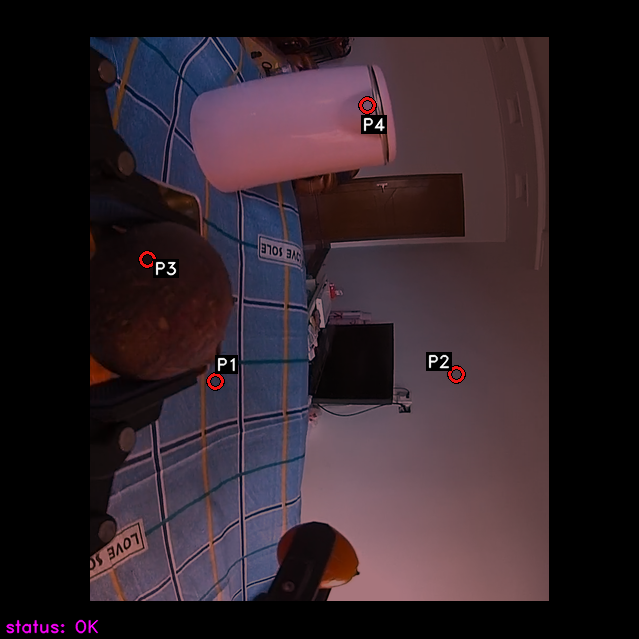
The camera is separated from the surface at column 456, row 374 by 195.6 centimetres.
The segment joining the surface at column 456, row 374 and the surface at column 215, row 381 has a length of 192.7 centimetres.
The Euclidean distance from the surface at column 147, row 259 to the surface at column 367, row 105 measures 27.9 centimetres.
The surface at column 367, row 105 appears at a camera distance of 25.5 centimetres.
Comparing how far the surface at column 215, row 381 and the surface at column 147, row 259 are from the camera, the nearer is the surface at column 147, row 259.
